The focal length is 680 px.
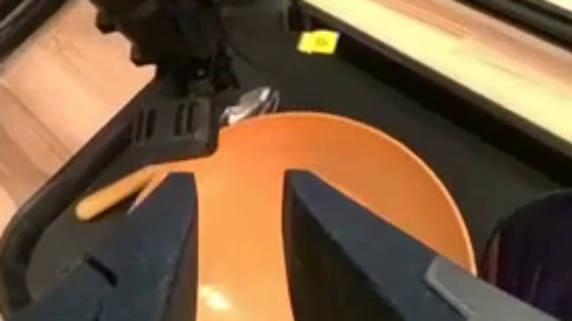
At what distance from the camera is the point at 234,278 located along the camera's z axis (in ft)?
1.64

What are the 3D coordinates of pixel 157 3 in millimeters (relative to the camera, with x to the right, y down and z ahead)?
(-76, -93, 386)

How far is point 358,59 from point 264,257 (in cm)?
17.9

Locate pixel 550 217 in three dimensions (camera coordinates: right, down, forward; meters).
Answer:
(0.113, 0.024, 0.320)

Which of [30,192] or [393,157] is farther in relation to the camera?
[30,192]

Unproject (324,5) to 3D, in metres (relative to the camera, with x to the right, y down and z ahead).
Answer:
(0.033, -0.140, 0.607)

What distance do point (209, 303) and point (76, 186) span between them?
0.542ft

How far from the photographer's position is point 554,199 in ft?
1.02

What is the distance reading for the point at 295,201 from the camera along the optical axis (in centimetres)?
9.7

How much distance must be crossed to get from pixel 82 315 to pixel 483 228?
44.5 centimetres

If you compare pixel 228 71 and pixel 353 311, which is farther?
pixel 228 71

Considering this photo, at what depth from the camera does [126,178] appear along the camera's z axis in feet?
1.85

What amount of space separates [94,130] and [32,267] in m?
0.13

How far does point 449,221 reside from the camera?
45.5 cm

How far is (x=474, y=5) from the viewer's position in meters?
0.57

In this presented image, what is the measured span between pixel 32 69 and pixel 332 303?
0.65m

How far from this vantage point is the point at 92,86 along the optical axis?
0.63 m

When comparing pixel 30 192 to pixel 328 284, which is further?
pixel 30 192

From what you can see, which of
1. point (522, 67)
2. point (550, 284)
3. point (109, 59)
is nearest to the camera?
point (550, 284)

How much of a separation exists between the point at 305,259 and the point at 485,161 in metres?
0.43

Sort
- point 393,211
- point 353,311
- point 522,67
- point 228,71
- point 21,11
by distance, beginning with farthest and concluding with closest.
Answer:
point 21,11
point 522,67
point 393,211
point 228,71
point 353,311

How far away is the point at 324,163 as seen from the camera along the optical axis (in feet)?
1.70

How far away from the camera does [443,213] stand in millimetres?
459
